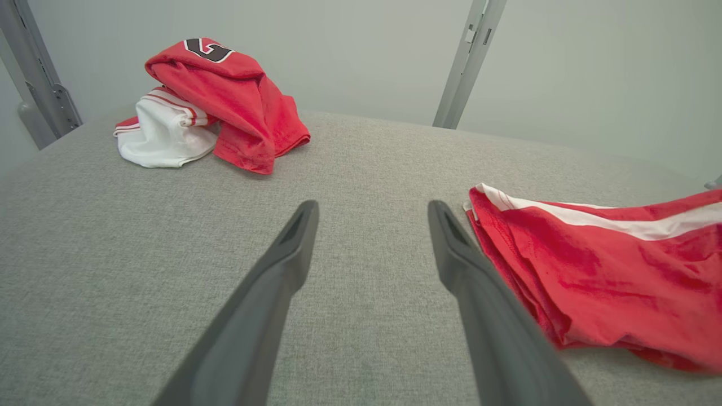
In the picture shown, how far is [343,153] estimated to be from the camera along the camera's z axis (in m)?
0.327

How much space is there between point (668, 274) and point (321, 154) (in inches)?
13.56

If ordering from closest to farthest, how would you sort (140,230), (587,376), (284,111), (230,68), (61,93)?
1. (587,376)
2. (140,230)
3. (230,68)
4. (284,111)
5. (61,93)

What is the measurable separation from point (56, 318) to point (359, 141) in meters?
0.308

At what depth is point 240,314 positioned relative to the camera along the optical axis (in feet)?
0.204

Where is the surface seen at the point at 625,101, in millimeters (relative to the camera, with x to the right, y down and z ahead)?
(727, -254, 726)

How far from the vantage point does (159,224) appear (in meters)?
0.213

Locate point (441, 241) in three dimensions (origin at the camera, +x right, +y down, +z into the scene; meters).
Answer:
(0.026, 0.015, 0.089)

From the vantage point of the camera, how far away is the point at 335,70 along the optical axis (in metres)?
0.670

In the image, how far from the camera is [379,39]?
0.630 metres

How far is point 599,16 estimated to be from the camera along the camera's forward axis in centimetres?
60.7

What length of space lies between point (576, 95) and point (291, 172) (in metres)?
0.818

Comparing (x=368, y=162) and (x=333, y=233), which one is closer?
(x=333, y=233)

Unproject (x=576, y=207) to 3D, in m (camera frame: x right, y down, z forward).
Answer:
(0.214, 0.013, 0.269)

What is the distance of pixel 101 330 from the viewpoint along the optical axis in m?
0.154

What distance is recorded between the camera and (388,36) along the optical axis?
628 mm

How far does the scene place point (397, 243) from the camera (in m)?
0.232

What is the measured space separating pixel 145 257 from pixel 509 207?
11.38 inches

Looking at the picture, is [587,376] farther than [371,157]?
No

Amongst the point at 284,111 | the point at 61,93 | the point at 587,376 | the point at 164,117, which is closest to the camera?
the point at 587,376

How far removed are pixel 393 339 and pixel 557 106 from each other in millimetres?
835

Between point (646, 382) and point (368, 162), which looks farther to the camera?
point (368, 162)

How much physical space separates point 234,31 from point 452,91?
21.29 inches
